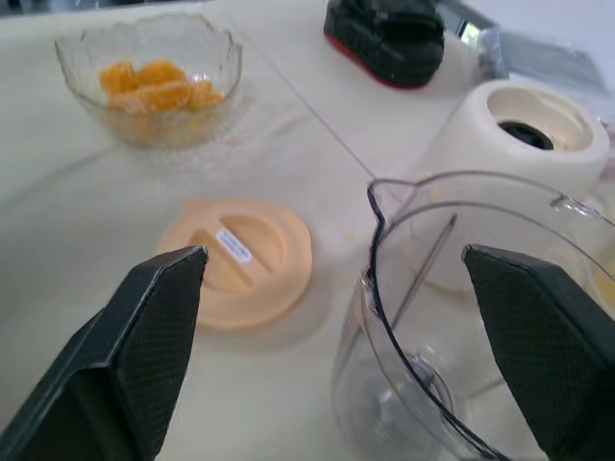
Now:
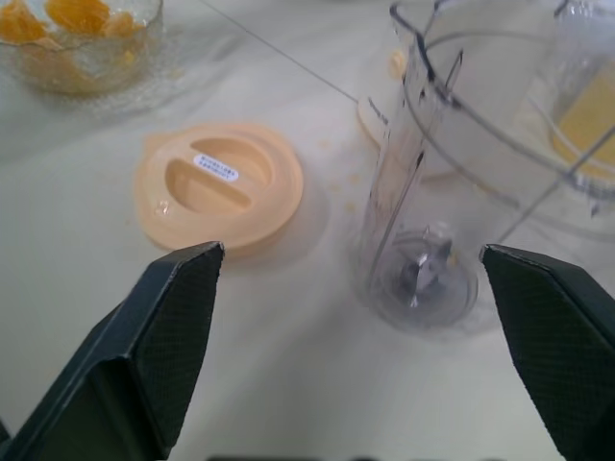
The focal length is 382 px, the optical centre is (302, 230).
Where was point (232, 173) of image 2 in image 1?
[245, 254]
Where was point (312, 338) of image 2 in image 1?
[270, 437]
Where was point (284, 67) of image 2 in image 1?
[336, 152]
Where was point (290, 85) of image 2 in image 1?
[335, 171]
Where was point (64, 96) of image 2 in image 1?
[136, 147]
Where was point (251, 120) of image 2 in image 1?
[286, 200]
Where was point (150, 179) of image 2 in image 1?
[176, 242]
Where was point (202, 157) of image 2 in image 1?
[225, 232]
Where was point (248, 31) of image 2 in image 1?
[314, 110]
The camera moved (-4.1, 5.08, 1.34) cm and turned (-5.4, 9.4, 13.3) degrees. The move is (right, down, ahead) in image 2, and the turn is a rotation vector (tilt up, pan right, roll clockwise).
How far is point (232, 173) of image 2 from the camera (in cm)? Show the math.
In image 1: (245, 254)
Lens distortion: small
Corrected for the turn = (245, 254) rotated by (5.4, -9.4, -13.3) degrees = (183, 239)
Parallax in y = 239 - 173 = 66 px
Pixels from centre = 239 - 230 = 9 px
Depth = (focal length × move down - pixels from centre × move ahead) / parallax = (382 × 5.08 - 9 × 1.34) / 66 = (1940.56 - 12.06) / 66 = 1928.5 / 66 = 29.2 cm
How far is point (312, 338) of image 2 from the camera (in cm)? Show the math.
In image 1: (270, 437)
Lens distortion: small
Corrected for the turn = (270, 437) rotated by (5.4, -9.4, -13.3) degrees = (253, 405)
Parallax in y = 405 - 338 = 67 px
Pixels from centre = 405 - 230 = 175 px
Depth = (focal length × move down - pixels from centre × move ahead) / parallax = (382 × 5.08 - 175 × 1.34) / 67 = (1940.56 - 234.5) / 67 = 1706.06 / 67 = 25.5 cm
